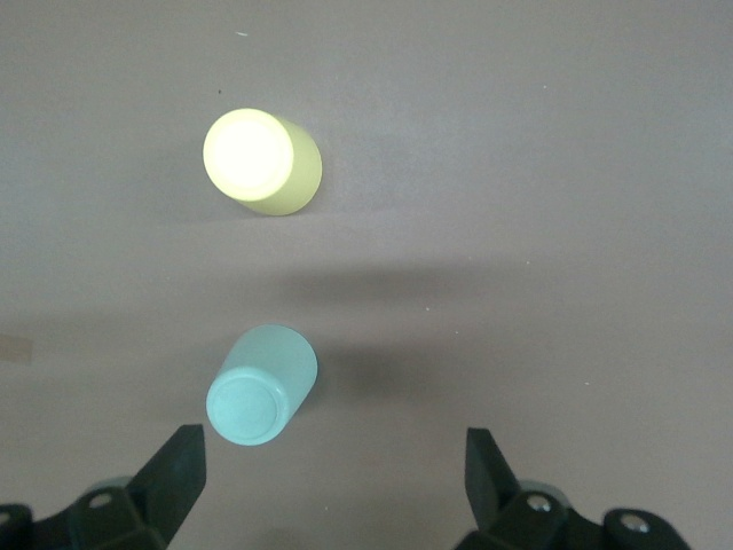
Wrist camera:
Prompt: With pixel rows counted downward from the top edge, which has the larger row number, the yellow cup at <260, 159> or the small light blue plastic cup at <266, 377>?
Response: The small light blue plastic cup.

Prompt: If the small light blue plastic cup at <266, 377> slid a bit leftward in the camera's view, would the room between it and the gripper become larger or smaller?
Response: Larger.

